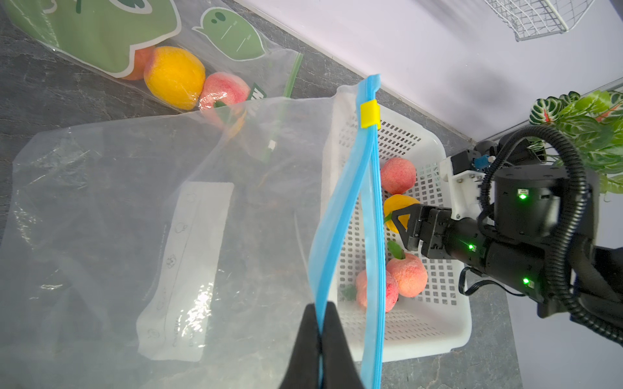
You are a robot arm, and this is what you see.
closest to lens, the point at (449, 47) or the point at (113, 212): the point at (113, 212)
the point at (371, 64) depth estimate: 56.7 cm
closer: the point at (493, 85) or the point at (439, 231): the point at (439, 231)
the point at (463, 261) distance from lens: 26.1 cm
